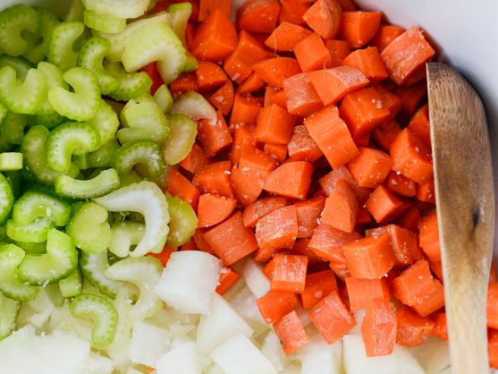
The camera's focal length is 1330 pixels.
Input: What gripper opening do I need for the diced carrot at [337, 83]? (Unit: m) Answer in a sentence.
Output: From the image, the width of the diced carrot at [337, 83] is estimated at 0.010 metres.
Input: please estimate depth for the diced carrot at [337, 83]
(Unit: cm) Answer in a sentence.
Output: In camera coordinates, the diced carrot at [337, 83] has a depth of 42.7 centimetres.
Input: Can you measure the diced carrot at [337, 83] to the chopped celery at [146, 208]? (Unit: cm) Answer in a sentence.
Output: The direct distance between the diced carrot at [337, 83] and the chopped celery at [146, 208] works out to 7.4 centimetres.
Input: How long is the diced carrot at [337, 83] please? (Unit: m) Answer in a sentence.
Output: Measured along its longest side, the diced carrot at [337, 83] is about 0.017 metres.
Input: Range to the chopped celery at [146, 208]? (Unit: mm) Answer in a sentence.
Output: The range from the camera to the chopped celery at [146, 208] is 440 millimetres.
